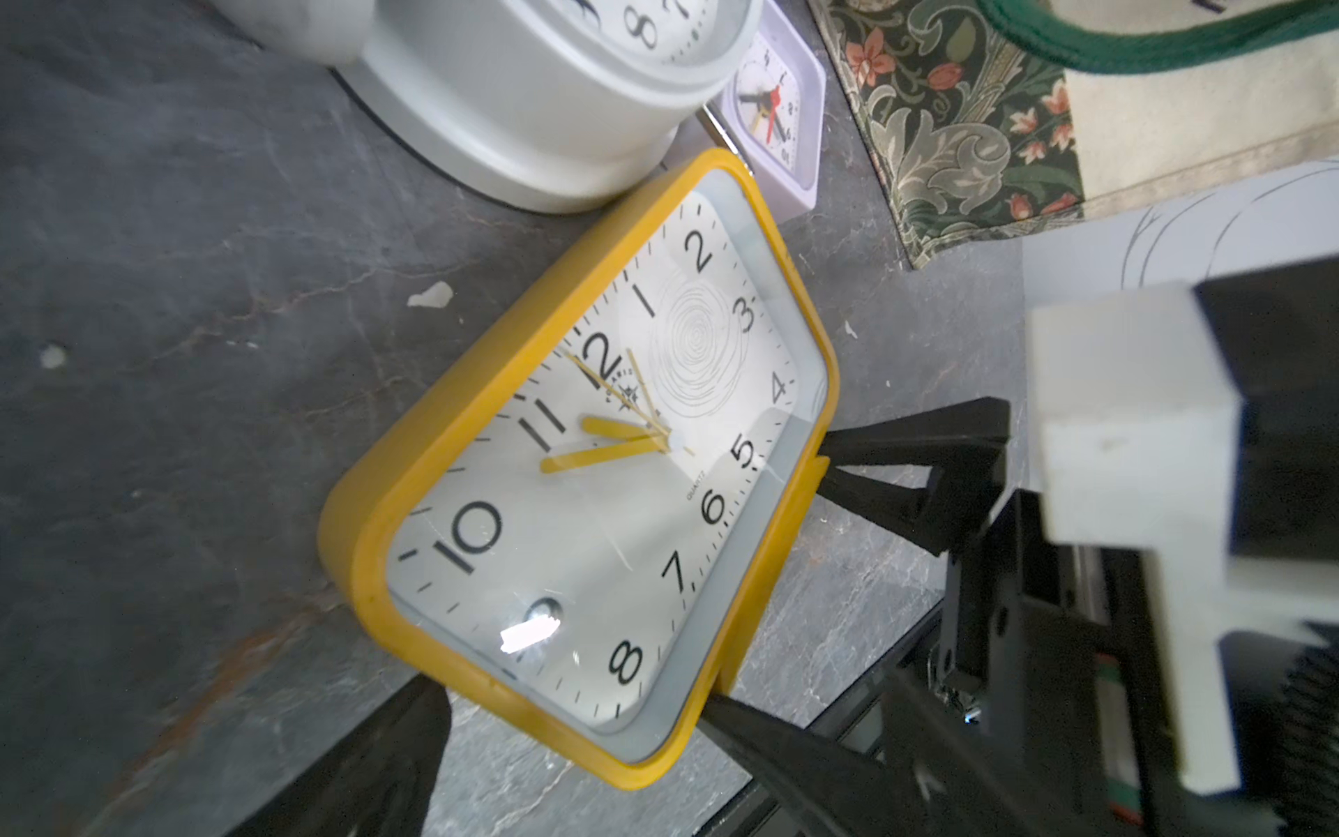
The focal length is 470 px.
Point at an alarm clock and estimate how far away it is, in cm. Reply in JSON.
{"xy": [560, 530], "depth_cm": 11.1}
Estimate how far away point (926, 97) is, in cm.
25.7
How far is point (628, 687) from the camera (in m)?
0.121
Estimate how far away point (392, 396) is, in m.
0.115
